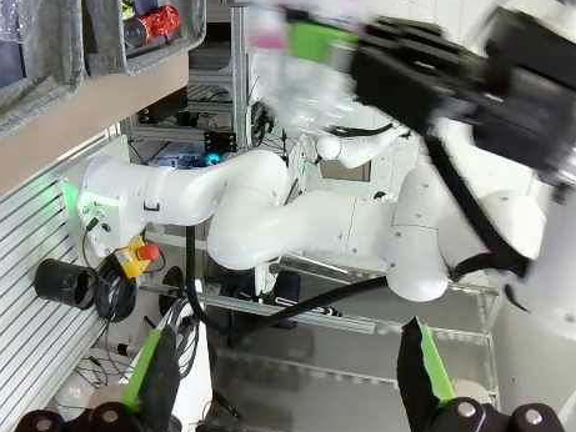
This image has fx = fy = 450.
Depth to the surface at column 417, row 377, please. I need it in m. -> It's roughly 0.120 m from the lens.
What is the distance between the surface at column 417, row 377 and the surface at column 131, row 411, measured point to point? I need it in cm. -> 7.8 cm or so.
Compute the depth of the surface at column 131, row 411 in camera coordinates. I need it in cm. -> It's about 10.0 cm away.
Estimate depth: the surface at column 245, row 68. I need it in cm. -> 174.1 cm from the camera.
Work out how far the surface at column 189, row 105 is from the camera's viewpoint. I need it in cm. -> 249.6 cm or so.
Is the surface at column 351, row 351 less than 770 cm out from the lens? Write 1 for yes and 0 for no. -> 1
